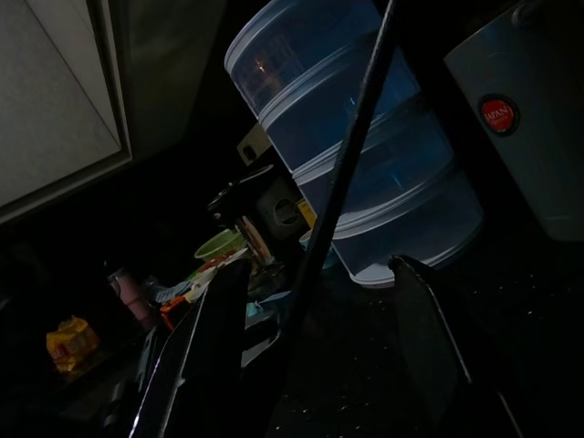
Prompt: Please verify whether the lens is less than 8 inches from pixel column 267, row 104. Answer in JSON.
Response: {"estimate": false}

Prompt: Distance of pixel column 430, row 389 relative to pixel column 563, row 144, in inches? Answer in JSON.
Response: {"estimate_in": 14.1}

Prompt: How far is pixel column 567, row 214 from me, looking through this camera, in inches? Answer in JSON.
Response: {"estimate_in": 14.3}

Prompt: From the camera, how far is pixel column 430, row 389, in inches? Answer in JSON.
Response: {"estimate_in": 3.0}

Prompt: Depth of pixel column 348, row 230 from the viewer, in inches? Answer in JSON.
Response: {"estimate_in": 20.5}

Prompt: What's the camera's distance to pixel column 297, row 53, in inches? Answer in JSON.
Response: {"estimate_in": 19.4}

